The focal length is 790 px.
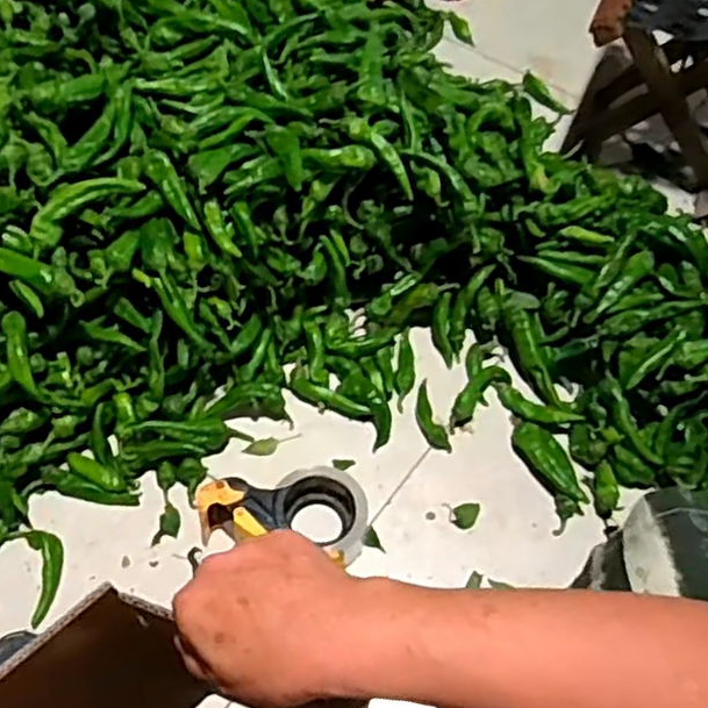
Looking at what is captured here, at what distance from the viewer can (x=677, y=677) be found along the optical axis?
304 mm

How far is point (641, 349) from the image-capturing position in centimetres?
88.5

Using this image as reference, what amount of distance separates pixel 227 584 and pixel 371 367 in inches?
23.45

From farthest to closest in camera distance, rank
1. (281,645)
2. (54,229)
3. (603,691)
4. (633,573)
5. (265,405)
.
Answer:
(265,405), (54,229), (633,573), (281,645), (603,691)

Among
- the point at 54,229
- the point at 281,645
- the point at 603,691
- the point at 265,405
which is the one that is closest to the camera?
the point at 603,691

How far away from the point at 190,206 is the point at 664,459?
56.6cm

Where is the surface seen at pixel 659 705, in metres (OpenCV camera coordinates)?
(0.119, 0.137, 0.304)

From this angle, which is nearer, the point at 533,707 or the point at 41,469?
the point at 533,707

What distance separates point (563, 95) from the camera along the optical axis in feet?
3.913

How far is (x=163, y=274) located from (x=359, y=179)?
0.790 ft

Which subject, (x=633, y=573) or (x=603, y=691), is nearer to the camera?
(x=603, y=691)

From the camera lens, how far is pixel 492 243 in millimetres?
919

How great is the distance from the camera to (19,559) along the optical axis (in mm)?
831

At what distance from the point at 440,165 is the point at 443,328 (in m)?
0.193

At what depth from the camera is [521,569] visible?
2.709ft

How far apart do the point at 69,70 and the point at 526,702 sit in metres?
0.903

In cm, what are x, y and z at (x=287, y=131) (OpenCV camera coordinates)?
(-7.1, -23.3, 85.9)

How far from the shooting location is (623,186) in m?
1.079

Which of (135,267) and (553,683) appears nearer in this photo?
(553,683)

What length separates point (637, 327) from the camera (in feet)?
2.873

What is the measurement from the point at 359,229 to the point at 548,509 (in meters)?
0.378

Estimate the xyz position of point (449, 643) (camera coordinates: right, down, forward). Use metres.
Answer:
(0.040, 0.122, 0.327)

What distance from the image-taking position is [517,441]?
88.9cm
